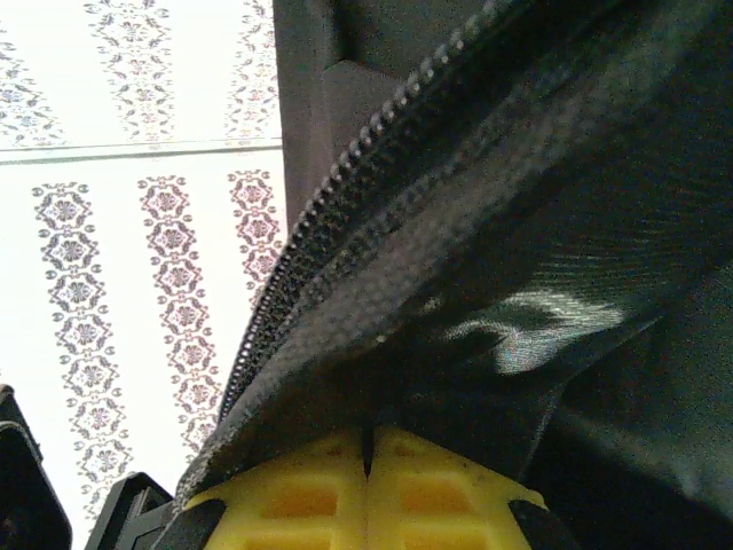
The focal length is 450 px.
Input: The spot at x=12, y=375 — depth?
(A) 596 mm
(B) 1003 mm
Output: (A)
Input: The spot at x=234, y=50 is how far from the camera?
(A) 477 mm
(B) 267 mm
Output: (A)
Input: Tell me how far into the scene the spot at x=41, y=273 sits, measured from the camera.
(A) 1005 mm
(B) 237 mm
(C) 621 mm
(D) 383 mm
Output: (C)
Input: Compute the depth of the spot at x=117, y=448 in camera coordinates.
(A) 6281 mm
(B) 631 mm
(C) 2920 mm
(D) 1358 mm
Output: (B)
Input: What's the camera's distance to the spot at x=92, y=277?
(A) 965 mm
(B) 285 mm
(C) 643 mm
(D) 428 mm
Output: (C)
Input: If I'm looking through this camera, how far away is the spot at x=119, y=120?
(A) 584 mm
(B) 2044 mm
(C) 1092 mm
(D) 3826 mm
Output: (A)
